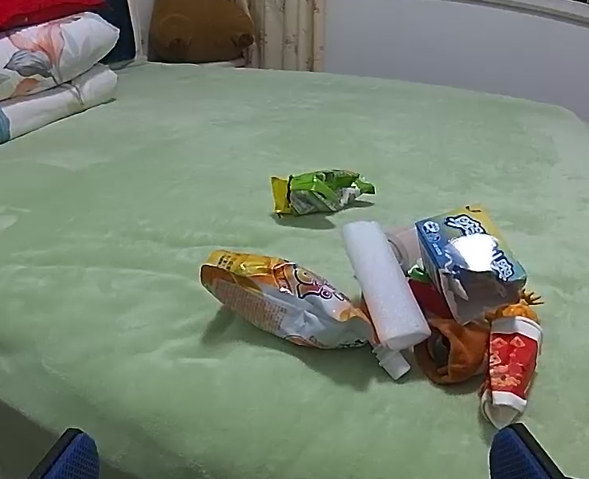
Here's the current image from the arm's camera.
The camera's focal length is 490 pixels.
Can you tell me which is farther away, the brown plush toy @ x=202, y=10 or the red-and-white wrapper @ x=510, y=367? the brown plush toy
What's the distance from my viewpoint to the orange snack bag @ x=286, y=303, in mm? about 343 mm
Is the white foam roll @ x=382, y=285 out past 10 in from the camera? yep
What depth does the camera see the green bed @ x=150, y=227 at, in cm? about 55.5 cm
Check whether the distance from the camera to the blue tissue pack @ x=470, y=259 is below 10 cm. nope
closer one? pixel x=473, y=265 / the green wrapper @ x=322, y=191 pixel x=473, y=265
